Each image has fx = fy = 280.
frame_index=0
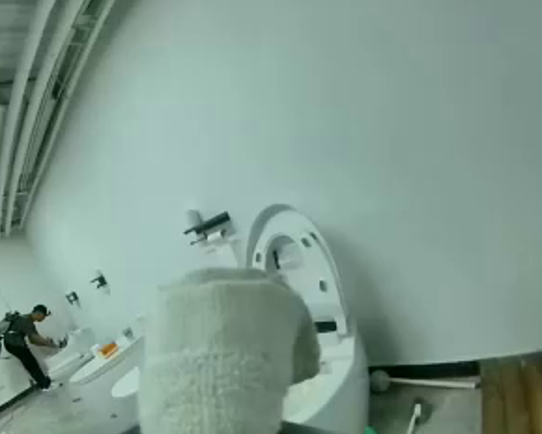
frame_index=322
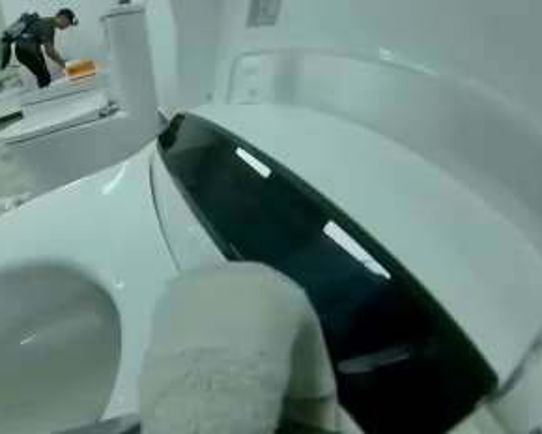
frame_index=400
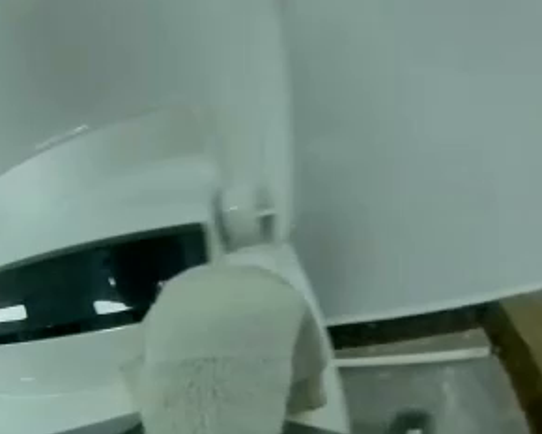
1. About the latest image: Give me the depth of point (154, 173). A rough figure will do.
0.2 metres.
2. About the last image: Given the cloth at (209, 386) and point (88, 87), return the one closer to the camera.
The cloth at (209, 386).
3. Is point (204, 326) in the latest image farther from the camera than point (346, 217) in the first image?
No.
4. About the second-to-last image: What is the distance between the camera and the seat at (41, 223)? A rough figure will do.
0.2 metres.
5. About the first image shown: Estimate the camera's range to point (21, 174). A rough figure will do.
2.4 metres.
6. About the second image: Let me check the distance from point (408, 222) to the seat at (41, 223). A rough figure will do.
0.3 metres.
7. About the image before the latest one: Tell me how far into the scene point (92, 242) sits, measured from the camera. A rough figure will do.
0.2 metres.
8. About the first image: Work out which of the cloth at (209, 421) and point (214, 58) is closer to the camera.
The cloth at (209, 421).
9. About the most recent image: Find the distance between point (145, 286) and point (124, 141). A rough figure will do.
0.1 metres.
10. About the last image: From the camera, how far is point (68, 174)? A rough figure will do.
0.2 metres.
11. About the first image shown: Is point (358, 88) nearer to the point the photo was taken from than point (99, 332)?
Yes.
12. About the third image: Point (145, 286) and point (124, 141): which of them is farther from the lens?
Point (124, 141).
